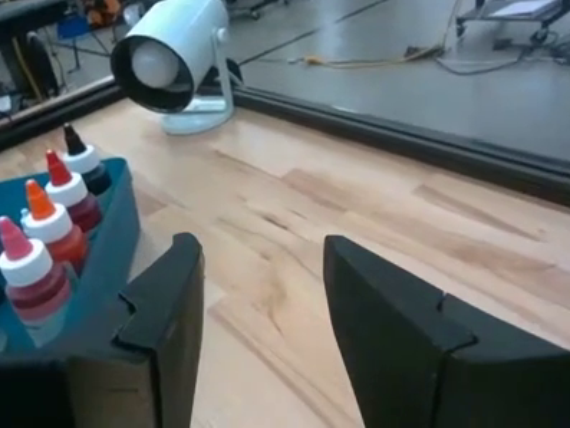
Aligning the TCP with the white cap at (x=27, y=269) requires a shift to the left.
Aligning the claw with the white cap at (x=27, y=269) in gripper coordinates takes 0.121 m to the left and 0.089 m down.
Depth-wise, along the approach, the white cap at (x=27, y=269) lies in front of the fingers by 0.134 m.
